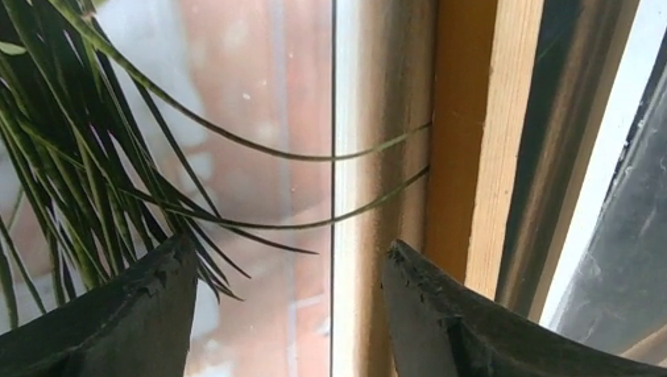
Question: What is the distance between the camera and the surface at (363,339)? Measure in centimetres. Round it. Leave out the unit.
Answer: 21

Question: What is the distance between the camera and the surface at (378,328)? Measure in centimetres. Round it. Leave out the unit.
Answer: 21

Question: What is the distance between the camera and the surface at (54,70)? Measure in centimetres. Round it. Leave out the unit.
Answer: 11

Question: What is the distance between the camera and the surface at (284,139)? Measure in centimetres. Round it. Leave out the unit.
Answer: 15

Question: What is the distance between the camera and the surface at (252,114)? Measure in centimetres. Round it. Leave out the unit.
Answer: 14

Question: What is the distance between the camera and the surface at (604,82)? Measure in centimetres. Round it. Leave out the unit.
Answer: 20

